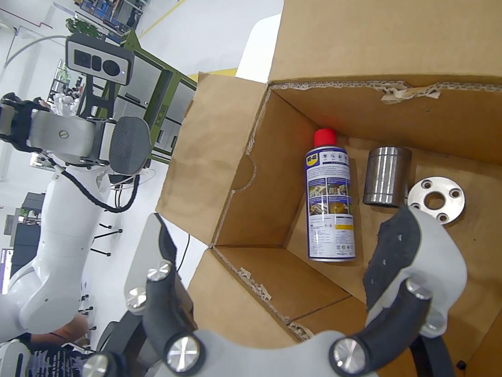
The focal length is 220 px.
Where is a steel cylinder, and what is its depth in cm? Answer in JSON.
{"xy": [387, 176], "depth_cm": 26.3}
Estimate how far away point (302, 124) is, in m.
0.338
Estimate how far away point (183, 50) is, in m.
2.806
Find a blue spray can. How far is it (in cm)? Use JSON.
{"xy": [330, 203], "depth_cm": 28.9}
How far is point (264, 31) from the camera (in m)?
0.583
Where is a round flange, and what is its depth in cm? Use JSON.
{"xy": [437, 198], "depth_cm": 25.7}
